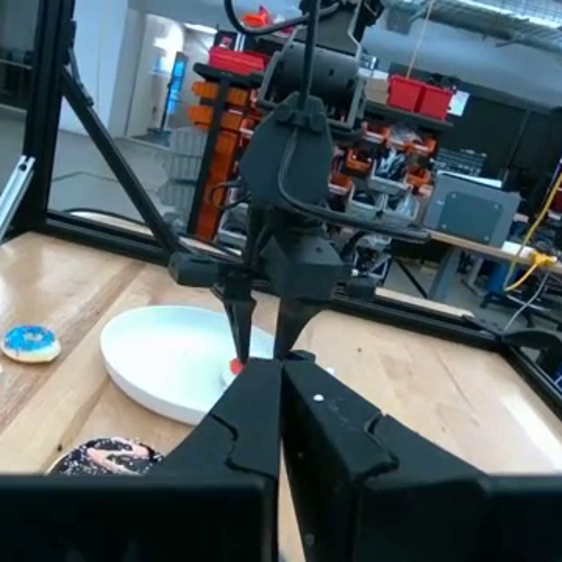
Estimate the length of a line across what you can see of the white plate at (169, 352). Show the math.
Actual size ≈ 11.2 cm
Edge pixels: (102, 336), (218, 373)
Size in pixels = √((218 − 102)² + (373 − 336)²) = 122 px
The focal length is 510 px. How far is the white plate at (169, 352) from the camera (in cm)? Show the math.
Depth = focal length × actual size / size in pixels = 510 × 11.2 / 122 = 46.8 cm
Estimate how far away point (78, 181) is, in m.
3.60
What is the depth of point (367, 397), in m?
0.51
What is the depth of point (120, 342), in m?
0.46
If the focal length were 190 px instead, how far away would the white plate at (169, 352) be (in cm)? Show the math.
Depth = focal length × actual size / size in pixels = 190 × 11.2 / 122 = 17.4 cm
